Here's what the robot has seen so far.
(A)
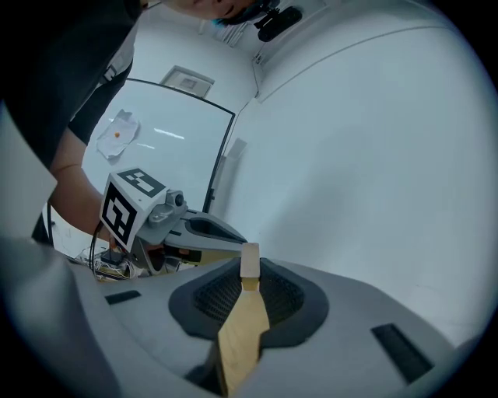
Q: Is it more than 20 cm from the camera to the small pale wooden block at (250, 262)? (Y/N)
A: N
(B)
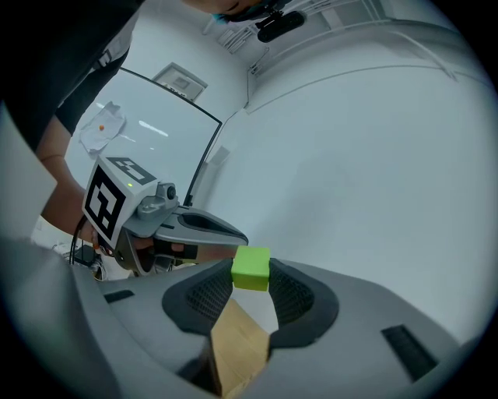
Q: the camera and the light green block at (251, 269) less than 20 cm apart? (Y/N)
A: Y
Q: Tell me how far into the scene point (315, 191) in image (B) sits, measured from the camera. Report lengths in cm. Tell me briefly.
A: Looks like 39.0 cm.
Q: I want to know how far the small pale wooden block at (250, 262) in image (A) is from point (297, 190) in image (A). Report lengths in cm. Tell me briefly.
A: Around 40.5 cm.
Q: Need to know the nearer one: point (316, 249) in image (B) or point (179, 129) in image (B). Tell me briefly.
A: I'd say point (316, 249) in image (B).
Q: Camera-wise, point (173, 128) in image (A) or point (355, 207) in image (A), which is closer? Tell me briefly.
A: Point (355, 207) in image (A), I think.
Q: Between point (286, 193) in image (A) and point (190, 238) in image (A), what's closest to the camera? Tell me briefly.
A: Going with point (190, 238) in image (A).
